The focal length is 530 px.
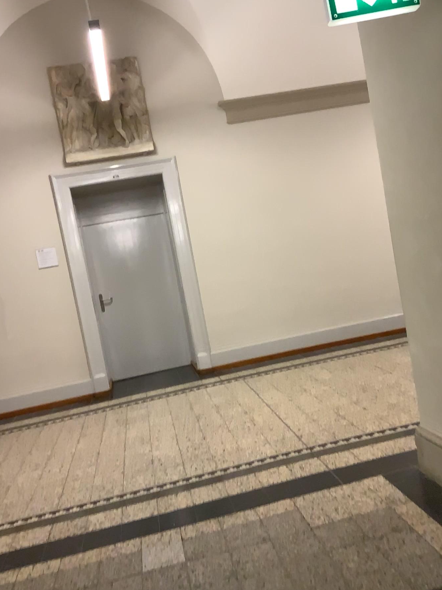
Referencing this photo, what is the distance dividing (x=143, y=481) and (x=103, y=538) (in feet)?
2.05

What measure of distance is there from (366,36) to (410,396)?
8.78 ft

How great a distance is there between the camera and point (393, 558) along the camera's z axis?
2.17 m

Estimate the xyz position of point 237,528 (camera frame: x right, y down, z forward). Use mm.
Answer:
(80, 1132, 2599)

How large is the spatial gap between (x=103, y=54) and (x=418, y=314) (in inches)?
120

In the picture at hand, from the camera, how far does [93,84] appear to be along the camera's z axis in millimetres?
4231

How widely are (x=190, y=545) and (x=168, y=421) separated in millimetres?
1975

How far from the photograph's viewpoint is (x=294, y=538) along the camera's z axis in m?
2.43

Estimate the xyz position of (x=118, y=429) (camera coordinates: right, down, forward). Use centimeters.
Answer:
(-87, 114, 452)

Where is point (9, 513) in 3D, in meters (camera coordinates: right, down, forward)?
(-1.29, 1.33, 3.24)

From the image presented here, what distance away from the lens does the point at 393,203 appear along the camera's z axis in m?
2.60

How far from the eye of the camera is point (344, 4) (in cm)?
207

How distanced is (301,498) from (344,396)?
1662 millimetres

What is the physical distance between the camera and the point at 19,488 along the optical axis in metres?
3.60

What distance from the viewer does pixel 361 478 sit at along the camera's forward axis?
9.44 feet

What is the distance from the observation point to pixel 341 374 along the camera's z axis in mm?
5014

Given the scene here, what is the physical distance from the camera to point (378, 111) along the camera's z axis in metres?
2.61

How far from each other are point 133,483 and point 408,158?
8.11 ft
